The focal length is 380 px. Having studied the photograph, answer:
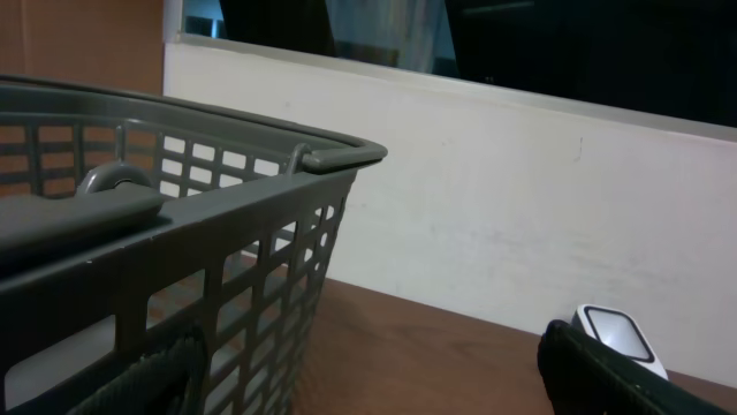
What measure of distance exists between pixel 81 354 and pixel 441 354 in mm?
411

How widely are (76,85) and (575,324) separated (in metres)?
0.657

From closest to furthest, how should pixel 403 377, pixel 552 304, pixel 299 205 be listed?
pixel 299 205, pixel 403 377, pixel 552 304

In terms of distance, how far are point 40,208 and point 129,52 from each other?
2.120ft

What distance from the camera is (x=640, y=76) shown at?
0.549 metres

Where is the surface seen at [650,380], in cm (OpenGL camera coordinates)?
(4.8, -3.0, -6.4)

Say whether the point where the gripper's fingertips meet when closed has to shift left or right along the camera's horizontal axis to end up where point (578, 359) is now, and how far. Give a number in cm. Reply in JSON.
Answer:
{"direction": "right", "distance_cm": 4.5}

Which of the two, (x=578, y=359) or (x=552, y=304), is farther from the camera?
(x=552, y=304)

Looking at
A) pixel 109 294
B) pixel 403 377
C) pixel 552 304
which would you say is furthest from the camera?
pixel 552 304

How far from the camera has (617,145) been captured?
538mm

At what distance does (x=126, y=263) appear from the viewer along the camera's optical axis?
0.075 metres

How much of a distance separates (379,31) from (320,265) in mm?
486

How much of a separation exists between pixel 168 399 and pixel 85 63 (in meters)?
0.603

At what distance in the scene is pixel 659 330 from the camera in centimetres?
58.1

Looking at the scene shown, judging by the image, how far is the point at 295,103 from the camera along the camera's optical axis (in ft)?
2.049

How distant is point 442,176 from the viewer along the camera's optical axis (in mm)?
601

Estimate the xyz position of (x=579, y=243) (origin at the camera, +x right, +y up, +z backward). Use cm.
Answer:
(32.4, -5.6, -57.8)

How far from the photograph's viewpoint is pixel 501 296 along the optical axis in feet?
2.043

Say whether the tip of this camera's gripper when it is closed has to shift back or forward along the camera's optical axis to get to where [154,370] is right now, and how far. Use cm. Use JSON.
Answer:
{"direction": "back", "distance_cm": 2.1}

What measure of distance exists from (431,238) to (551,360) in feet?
1.772

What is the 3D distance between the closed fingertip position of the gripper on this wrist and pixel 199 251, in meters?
0.050

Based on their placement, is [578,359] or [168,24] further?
[168,24]

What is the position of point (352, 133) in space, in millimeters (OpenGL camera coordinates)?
(-30, 122, -616)

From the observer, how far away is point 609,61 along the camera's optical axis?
0.552 metres

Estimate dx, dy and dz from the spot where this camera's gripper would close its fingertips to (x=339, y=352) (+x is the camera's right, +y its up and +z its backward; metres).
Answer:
(-0.041, -0.153, -0.387)

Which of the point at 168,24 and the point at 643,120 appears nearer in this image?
the point at 643,120

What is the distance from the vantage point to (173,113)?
36.2cm
